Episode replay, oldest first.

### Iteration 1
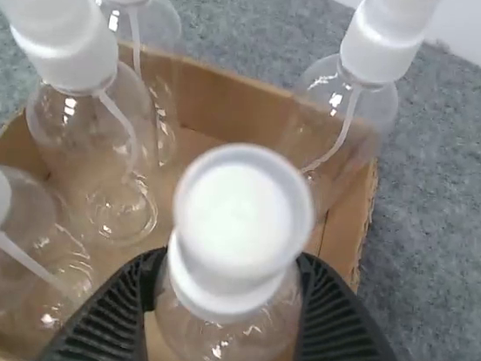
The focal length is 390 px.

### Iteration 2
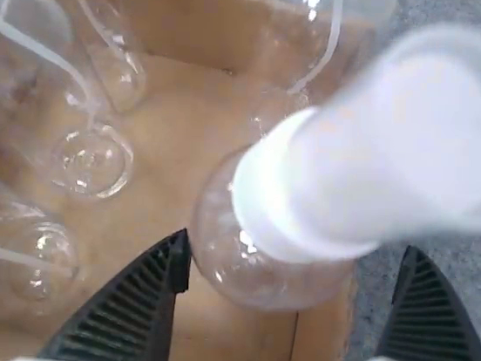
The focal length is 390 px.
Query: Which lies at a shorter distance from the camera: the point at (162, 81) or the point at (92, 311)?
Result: the point at (92, 311)
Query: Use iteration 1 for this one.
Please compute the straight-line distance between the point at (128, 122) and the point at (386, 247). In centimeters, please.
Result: around 16.2 cm
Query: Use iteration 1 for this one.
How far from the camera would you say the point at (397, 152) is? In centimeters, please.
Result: around 26.0 cm
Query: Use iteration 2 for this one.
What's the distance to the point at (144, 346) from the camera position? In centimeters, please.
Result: around 8.6 cm
